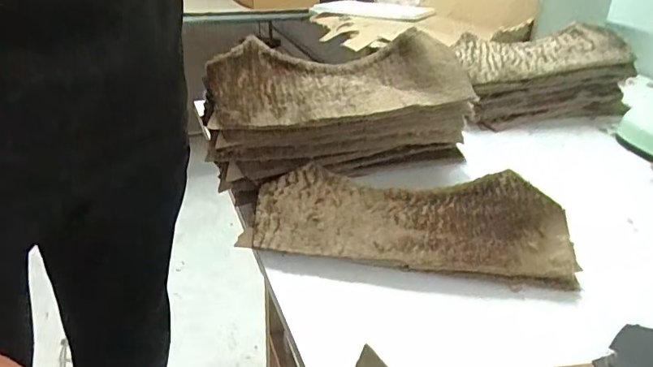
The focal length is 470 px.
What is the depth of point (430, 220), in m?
0.52
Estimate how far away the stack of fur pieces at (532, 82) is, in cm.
88.5
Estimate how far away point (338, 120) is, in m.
0.57
